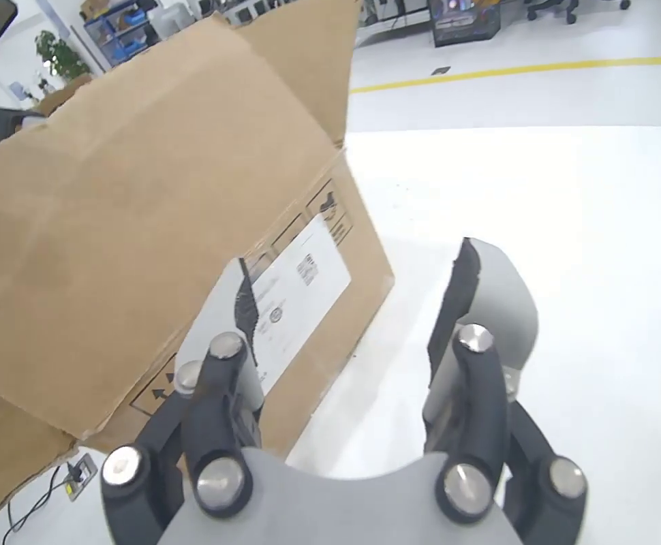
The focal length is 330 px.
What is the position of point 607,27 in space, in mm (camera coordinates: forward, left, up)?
(1739, -1687, 1502)

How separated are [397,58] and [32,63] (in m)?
6.364

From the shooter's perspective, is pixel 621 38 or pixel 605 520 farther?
pixel 621 38

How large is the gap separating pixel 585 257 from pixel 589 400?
0.435 feet

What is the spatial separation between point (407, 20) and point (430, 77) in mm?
1151

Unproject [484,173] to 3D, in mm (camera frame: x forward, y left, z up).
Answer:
(406, -194, 126)

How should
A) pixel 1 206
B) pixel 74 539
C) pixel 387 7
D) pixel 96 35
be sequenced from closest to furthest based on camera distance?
pixel 1 206
pixel 74 539
pixel 387 7
pixel 96 35

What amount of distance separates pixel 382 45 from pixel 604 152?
11.064 ft

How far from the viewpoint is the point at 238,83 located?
203 mm

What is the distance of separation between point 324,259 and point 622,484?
0.239 metres

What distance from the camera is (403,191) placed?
0.447 m

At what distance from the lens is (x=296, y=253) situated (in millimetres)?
228

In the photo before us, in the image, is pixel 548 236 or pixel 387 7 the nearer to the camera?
pixel 548 236

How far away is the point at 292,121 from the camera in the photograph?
22.0 centimetres

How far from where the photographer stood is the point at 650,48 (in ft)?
4.744

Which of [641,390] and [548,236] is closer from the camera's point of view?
[641,390]

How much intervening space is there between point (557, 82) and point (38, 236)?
7.041 ft

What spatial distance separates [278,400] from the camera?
0.817ft

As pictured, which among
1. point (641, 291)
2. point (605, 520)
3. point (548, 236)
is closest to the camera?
point (605, 520)

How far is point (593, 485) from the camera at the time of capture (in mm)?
182

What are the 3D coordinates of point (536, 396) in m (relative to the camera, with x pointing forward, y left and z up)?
(0.227, -0.148, -0.092)

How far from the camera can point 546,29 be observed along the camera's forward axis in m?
2.004

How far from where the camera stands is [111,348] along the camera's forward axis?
16.8 cm
